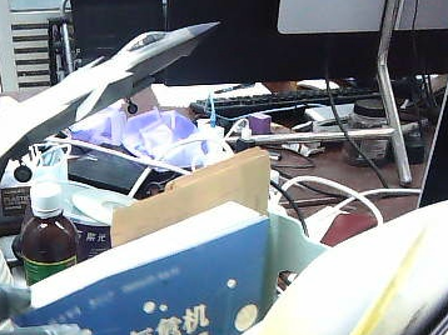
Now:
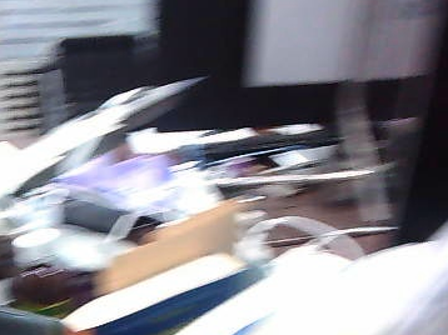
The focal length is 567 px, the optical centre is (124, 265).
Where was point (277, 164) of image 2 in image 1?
[295, 122]
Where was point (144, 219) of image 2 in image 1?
[154, 175]
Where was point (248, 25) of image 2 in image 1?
out of view
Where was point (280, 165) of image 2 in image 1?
[299, 123]
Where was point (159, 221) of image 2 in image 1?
[171, 178]
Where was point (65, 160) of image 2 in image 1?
[68, 111]
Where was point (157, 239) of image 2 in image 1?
[164, 191]
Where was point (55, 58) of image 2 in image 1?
[66, 10]
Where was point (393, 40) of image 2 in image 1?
out of view
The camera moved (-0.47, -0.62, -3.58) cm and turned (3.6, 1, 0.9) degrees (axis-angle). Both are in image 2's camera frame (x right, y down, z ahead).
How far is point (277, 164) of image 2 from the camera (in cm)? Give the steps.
Same point in image 1: (295, 122)
Lens distortion: small
With the camera's turn undone = (295, 122) rotated by (-3.6, -1, -0.9) degrees = (280, 157)
Shift in y = 157 - 164 = -7 px, too small to triangulate
Depth: about 118.0 cm
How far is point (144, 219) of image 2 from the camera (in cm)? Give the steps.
Same point in image 1: (154, 175)
Lens distortion: small
With the camera's turn undone = (154, 175) rotated by (-3.6, -1, -0.9) degrees = (143, 211)
Shift in y = 211 - 219 = -8 px, too small to triangulate
Depth: about 93.6 cm
